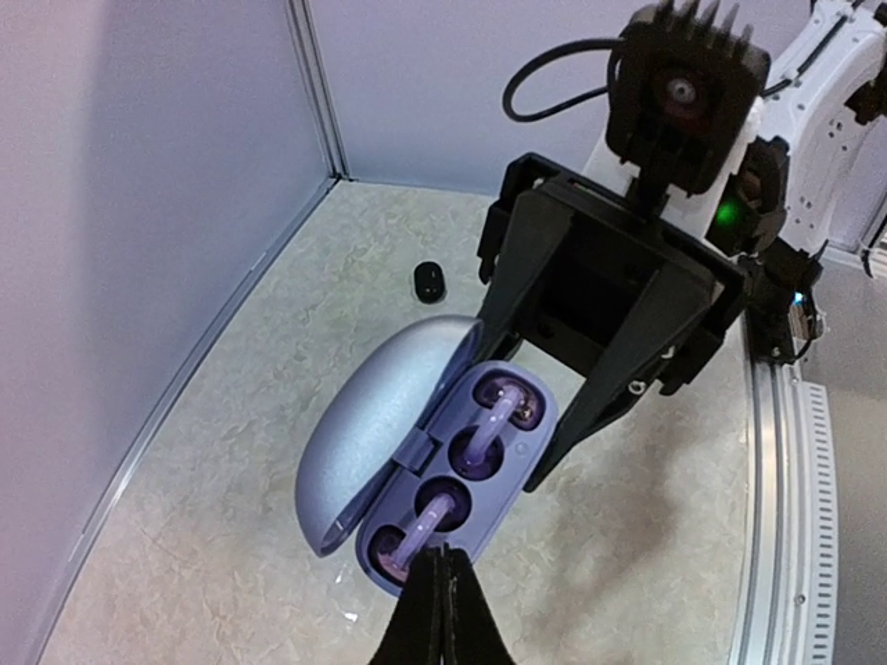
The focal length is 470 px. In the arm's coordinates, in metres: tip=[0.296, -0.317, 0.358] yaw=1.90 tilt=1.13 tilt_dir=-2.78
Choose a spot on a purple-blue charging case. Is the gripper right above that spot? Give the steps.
Purple-blue charging case: pixel (390, 437)
Going straight down, the gripper lands at: (441, 570)
Error right in the image ~ -0.008 m
Error up in the image ~ 0.023 m
Image right, in the arm's axes = (cos(yaw), sin(yaw)) = (cos(1.90), sin(1.90)) = (-0.323, 0.946)
Image up, in the arm's axes = (-sin(yaw), cos(yaw)) = (-0.946, -0.323)
Move = error right * image right + error up * image up = -0.008 * (-0.323, 0.946) + 0.023 * (-0.946, -0.323) = (-0.019, -0.015) m
Target = tip + move = (0.296, -0.317) + (-0.019, -0.015) = (0.277, -0.332) m
Distance to move = sqrt((-0.019)**2 + (-0.015)**2) = 0.024 m
Lined up (within 0.02 m)? 0.024 >= 0.02, so no
